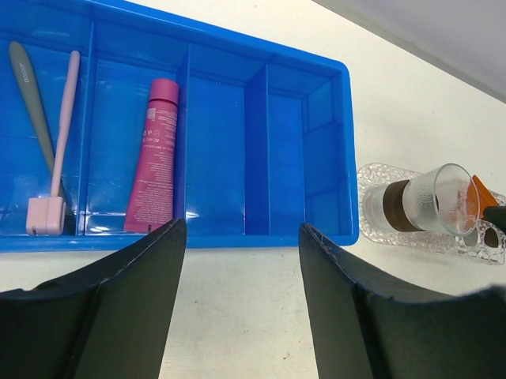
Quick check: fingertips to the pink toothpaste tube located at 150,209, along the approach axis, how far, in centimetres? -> Around 9.2cm to go.
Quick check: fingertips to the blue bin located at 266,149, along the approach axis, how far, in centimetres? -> Around 15.3cm to go.
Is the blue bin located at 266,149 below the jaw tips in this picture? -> No.
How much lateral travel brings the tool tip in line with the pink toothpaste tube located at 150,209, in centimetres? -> 9.2cm to the left, approximately.
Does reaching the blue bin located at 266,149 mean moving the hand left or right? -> Right for the blue bin located at 266,149.
